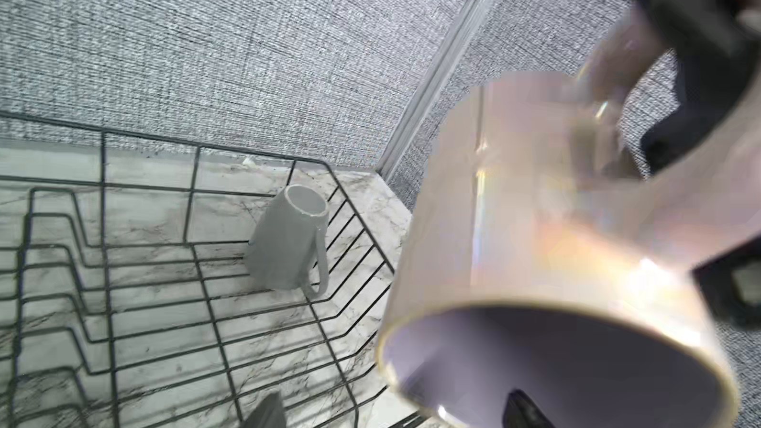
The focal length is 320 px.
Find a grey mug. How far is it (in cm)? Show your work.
Position in the image: (287, 240)
Opposite edges: (281, 289), (305, 186)
Size in the image = √((305 − 281)² + (289 − 186)²) = 106 px
True size ≈ 11.9 cm
Depth = focal length × true size / size in the image = 320 × 11.9 / 106 = 35.9 cm
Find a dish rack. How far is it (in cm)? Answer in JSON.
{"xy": [105, 342], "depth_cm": 28.0}
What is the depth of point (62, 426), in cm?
23.2
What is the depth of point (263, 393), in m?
0.317
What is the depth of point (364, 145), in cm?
79.9
